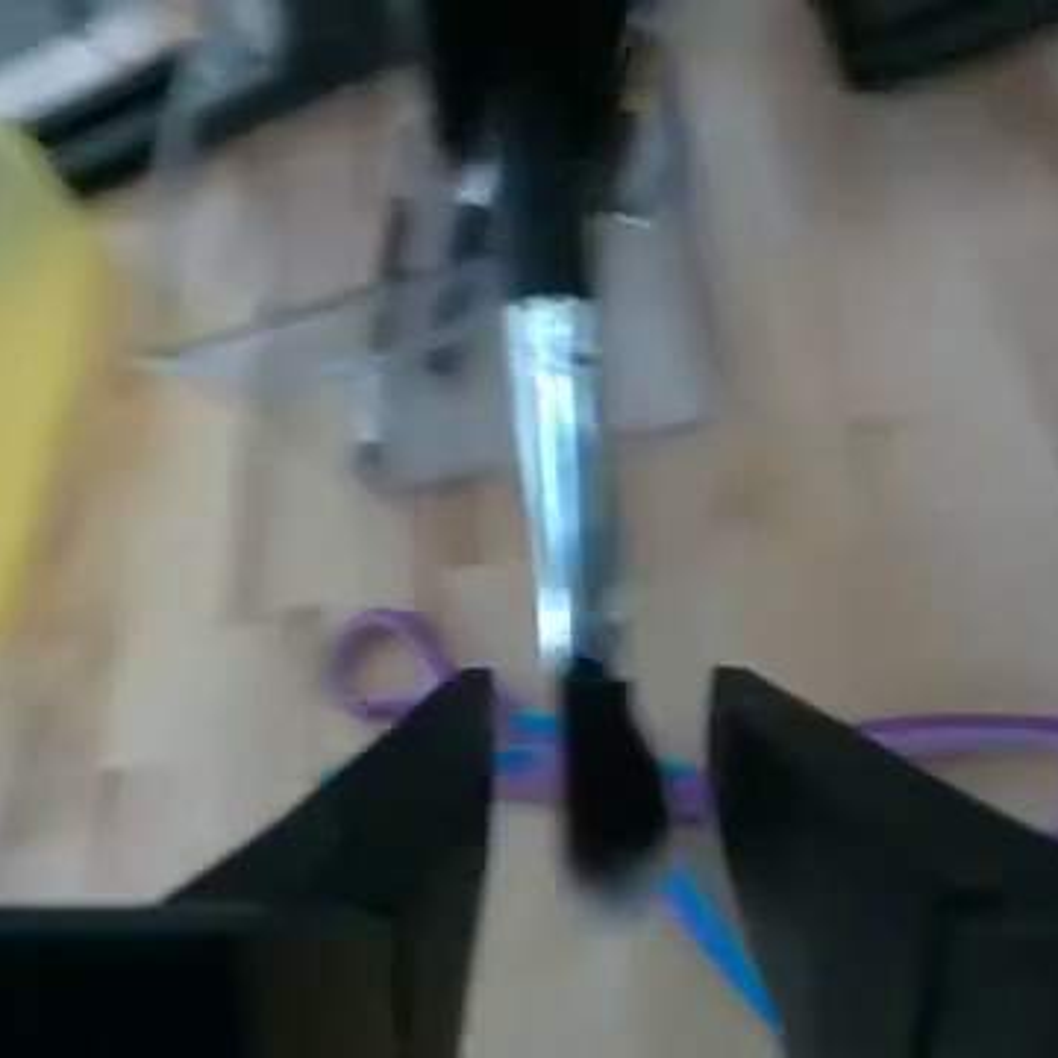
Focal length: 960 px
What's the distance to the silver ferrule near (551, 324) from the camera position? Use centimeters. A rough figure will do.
~11 cm
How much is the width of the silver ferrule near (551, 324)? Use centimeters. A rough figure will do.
~1 cm
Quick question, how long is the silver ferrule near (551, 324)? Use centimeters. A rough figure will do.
~4 cm
